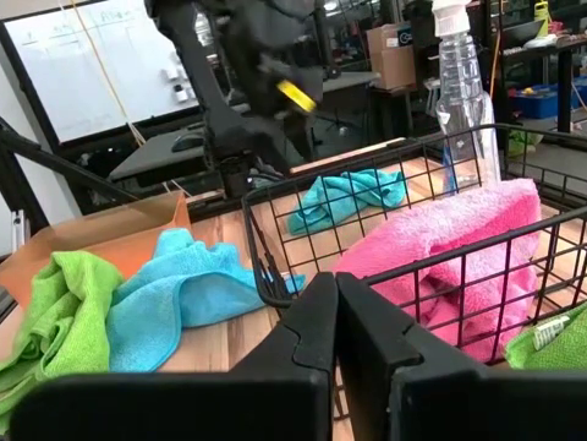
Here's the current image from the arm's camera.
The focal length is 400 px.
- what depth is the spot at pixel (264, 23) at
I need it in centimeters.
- 43.6 cm
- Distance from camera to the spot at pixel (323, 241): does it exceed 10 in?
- Yes
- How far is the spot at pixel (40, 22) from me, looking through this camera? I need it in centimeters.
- 305.2 cm
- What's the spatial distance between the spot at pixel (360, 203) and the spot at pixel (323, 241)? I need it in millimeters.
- 97 mm
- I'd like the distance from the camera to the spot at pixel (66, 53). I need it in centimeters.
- 313.4 cm
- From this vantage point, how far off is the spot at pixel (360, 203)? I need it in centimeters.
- 59.9 cm
